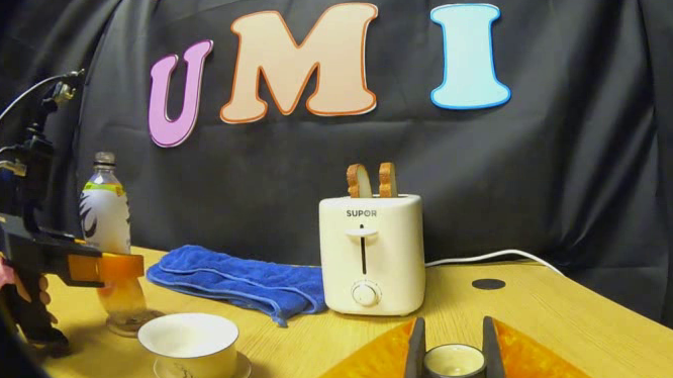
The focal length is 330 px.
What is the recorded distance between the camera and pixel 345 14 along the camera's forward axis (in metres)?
0.727

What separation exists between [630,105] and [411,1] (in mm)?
621

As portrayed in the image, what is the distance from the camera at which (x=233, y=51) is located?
0.800 m

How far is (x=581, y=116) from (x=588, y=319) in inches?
20.75

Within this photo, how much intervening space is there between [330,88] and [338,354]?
2.077 ft

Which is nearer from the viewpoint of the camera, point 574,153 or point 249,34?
point 574,153

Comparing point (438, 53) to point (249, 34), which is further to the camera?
point (249, 34)

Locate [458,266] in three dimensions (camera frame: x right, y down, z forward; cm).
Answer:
(25.1, 19.2, 64.3)

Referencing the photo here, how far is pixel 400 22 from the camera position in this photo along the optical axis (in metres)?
0.705

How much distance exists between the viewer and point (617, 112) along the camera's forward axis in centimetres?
49.4

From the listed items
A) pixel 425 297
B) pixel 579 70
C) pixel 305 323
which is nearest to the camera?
pixel 305 323

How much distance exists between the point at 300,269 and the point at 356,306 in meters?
0.163

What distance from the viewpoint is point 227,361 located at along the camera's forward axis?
223 mm

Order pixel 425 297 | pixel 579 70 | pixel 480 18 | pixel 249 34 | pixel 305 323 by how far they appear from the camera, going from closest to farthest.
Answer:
pixel 305 323, pixel 425 297, pixel 579 70, pixel 480 18, pixel 249 34

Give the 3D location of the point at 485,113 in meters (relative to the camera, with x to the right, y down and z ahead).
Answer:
(0.323, -0.194, 0.649)

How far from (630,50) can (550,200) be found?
0.487 m

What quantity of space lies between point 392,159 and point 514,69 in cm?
37.4

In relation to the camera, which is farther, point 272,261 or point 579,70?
point 272,261

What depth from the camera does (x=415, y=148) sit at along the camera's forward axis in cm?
71.3

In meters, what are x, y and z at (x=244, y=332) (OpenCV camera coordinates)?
(-0.133, 0.198, 0.370)

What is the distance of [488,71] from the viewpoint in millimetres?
638

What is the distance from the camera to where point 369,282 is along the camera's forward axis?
1.324 feet

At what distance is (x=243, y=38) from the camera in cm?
76.7
